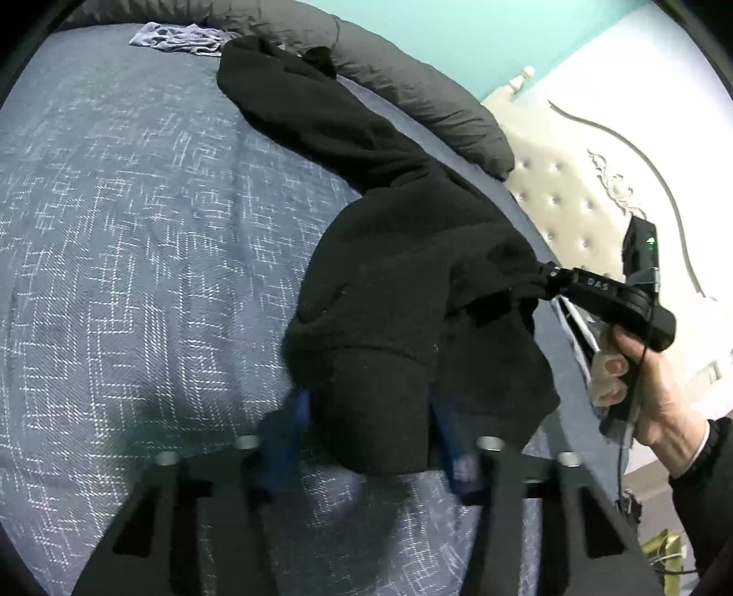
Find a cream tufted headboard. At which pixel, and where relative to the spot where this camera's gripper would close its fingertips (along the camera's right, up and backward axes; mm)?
(572,201), offset (743, 436, -638)

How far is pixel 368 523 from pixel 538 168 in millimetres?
1221

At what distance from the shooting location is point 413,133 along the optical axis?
24.69 inches

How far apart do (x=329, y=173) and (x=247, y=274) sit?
166 millimetres

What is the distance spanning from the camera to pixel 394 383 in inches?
4.31

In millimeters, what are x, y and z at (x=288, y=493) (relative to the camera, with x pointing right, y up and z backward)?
(-37, -85, -109)

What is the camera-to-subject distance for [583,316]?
502 millimetres

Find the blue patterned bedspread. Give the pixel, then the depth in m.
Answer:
(137, 229), 0.109 m

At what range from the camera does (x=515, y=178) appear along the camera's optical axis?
3.128 ft

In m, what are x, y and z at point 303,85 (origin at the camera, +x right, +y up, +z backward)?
(-0.069, 0.244, -0.224)

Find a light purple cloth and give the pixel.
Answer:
[179, 39]

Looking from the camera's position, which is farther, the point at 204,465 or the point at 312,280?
the point at 312,280

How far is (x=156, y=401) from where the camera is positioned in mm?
89

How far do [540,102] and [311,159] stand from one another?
127.7cm

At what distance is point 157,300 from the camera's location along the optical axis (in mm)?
106

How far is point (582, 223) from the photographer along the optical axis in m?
0.745

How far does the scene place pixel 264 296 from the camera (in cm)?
14.9

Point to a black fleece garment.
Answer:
[403,256]

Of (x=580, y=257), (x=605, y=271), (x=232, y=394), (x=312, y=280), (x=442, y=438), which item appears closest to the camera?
(x=442, y=438)

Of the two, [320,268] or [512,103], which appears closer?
[320,268]

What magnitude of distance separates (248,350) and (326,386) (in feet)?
0.149
